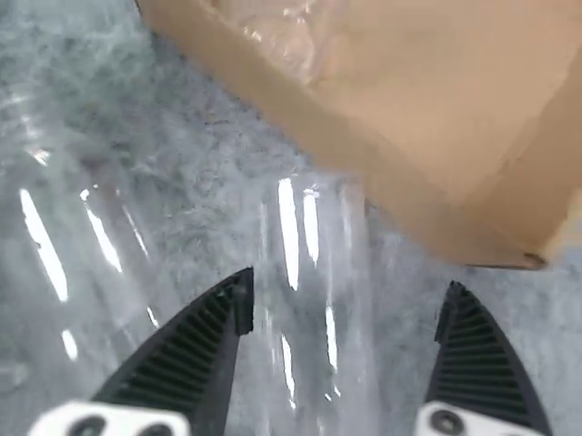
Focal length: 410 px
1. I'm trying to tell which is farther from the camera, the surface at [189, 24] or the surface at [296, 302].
surface at [296, 302]
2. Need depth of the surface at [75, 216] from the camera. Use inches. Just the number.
5.7
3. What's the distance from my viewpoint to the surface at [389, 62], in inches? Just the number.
6.8
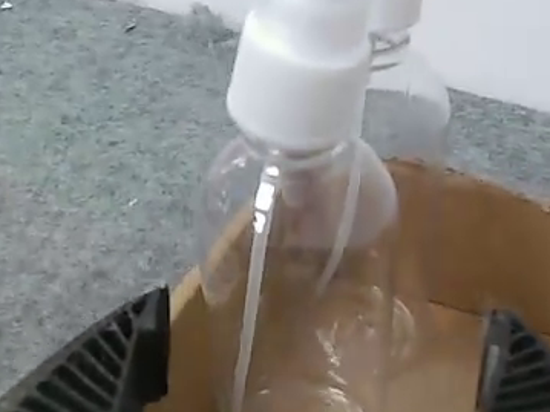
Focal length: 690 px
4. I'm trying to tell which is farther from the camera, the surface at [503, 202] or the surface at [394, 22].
surface at [503, 202]
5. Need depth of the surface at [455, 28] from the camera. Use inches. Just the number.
12.7
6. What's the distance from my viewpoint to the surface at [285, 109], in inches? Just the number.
4.4
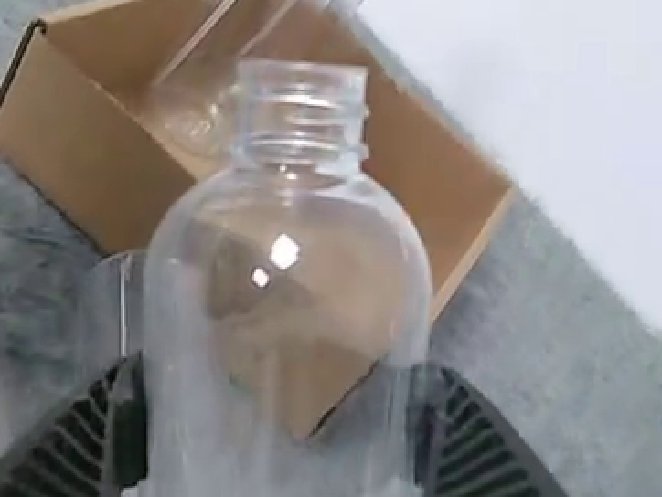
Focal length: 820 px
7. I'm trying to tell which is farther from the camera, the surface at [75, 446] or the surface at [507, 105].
surface at [507, 105]
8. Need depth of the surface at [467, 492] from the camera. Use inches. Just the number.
4.0
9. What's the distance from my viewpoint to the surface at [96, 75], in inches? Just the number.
11.6
